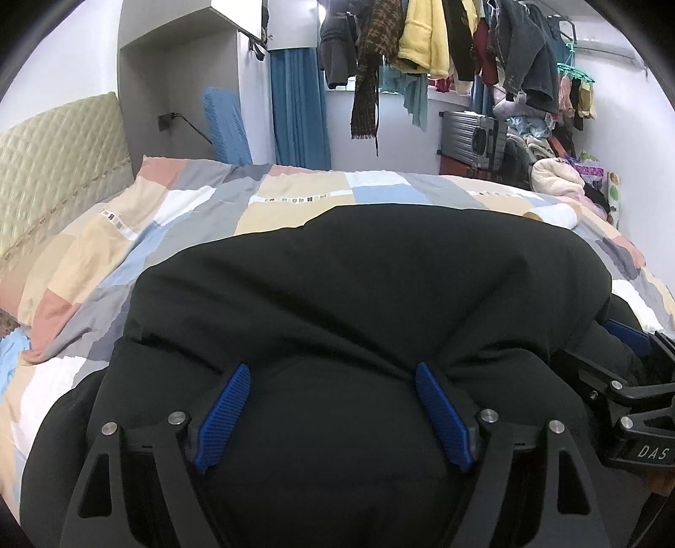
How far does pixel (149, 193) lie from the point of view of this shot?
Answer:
21.4in
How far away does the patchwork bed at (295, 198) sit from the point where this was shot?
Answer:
22.3in
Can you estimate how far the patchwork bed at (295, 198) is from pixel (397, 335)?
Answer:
20.7in
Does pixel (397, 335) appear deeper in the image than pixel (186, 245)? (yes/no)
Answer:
no
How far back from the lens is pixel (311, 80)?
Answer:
55.8in
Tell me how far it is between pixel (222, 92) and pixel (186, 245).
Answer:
31.6in
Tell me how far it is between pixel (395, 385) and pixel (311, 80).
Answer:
82.1in
